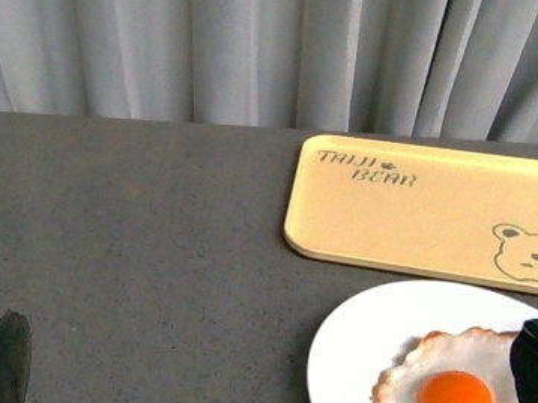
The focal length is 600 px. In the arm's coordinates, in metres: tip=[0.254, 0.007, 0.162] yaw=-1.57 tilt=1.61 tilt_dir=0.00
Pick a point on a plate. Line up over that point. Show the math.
Plate: pixel (361, 339)
Going straight down, the gripper lands: below the picture
Offset right in the picture ≈ 0.101 m
Offset up in the picture ≈ 0.242 m
Picture right, in the arm's axes = (cos(yaw), sin(yaw)) = (cos(-1.57), sin(-1.57)) = (0.001, -1.000)
Picture up, in the arm's axes = (-sin(yaw), cos(yaw)) = (1.000, 0.001)
Move = offset right × picture right + offset up × picture up = 0.101 × (0.001, -1.000) + 0.242 × (1.000, 0.001) = (0.242, -0.101) m
New position = tip + move = (0.254, 0.007) + (0.242, -0.101) = (0.496, -0.094) m
Length of the move = √(0.242² + (-0.101)²) = 0.262 m
Lined up already (within 0.02 m)? 0.262 ≥ 0.02, so no
